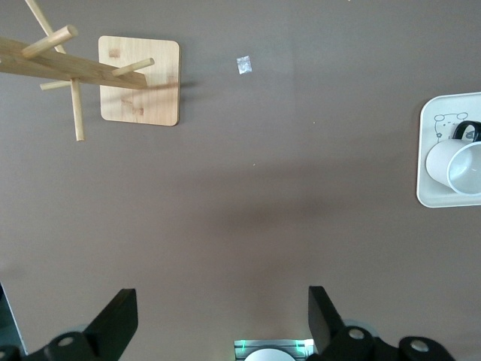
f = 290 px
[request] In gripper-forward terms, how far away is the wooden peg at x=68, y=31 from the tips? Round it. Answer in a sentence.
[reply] The forward offset of the wooden peg at x=68, y=31 from the gripper's fingertips along the gripper's pointing direction is 10 cm.
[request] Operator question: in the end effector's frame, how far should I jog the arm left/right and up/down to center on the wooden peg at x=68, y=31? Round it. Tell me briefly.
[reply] Shift 14 cm left and 18 cm up.
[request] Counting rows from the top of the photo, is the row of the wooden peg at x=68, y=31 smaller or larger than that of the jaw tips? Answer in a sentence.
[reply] The row number is smaller for the wooden peg at x=68, y=31.
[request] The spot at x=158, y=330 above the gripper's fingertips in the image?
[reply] No.
